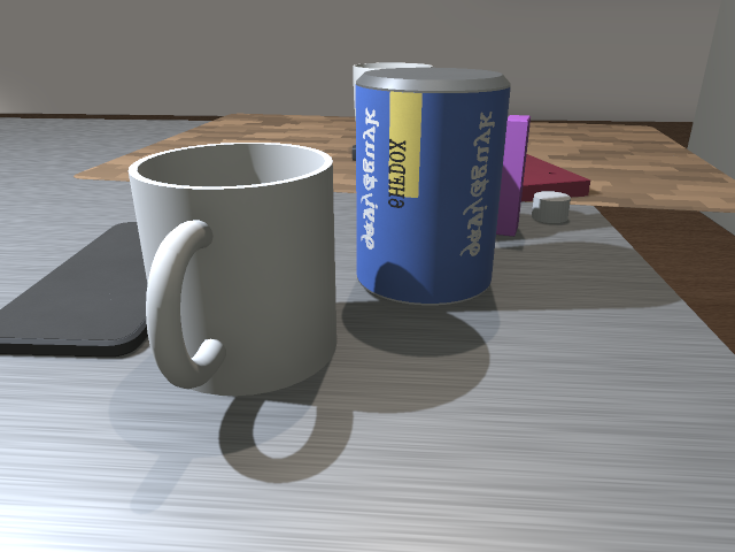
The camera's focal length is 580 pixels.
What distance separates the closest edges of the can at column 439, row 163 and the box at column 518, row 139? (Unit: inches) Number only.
2.2
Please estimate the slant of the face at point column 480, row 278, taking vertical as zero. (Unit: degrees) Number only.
0
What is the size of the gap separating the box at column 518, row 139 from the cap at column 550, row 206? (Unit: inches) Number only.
0.9
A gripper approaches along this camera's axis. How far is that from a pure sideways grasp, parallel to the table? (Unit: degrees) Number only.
24
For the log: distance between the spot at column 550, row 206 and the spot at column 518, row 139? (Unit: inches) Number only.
2.7
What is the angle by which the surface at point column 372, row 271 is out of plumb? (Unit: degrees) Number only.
0
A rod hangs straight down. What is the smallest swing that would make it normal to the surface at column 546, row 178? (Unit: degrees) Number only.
2
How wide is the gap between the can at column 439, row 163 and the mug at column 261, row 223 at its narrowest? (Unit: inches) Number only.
1.3
